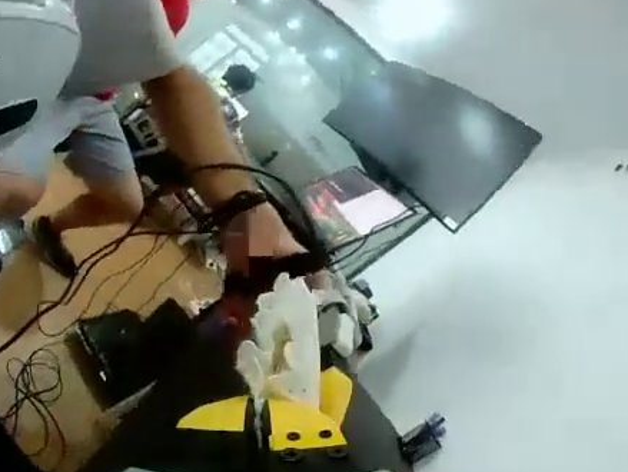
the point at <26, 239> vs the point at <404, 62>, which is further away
point at <404, 62>
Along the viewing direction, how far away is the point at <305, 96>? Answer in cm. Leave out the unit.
246
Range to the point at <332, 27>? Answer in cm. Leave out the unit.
237
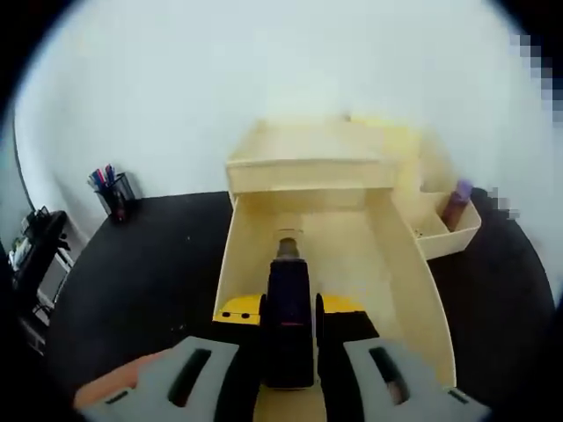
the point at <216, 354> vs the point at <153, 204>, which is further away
point at <153, 204>
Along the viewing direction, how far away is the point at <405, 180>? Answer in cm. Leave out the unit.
24
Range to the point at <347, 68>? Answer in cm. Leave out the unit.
23
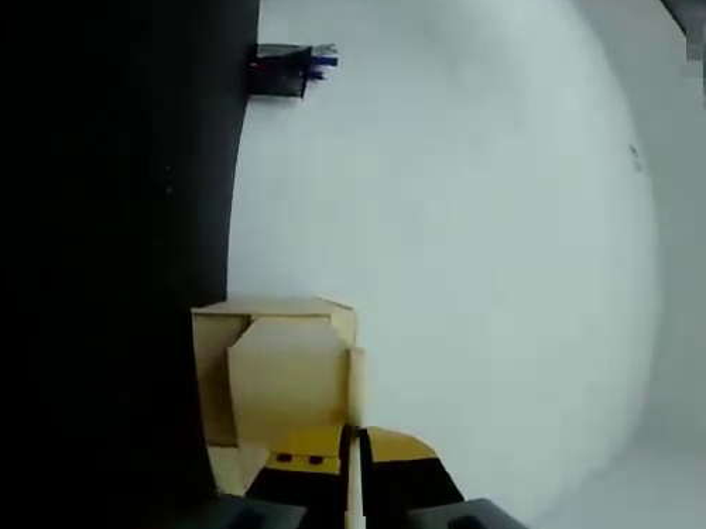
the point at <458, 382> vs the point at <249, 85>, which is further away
point at <458, 382>
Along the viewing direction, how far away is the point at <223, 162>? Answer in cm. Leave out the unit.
27
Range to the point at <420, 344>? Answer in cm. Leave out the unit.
40
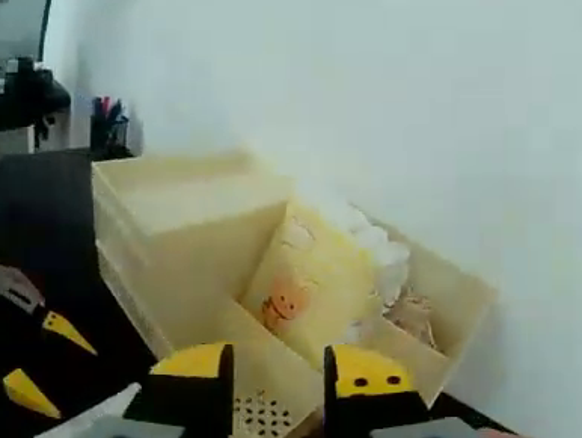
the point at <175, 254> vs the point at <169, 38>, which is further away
point at <169, 38>
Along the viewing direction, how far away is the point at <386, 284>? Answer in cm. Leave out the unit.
26
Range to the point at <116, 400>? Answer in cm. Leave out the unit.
20
